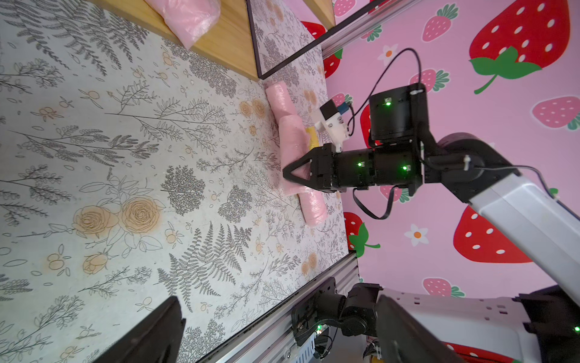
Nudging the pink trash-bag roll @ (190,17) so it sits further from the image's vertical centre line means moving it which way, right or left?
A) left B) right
A
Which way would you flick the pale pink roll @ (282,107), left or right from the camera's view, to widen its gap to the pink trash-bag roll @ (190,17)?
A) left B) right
B
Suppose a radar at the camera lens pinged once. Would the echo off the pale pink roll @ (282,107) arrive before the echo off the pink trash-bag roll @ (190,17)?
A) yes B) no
B
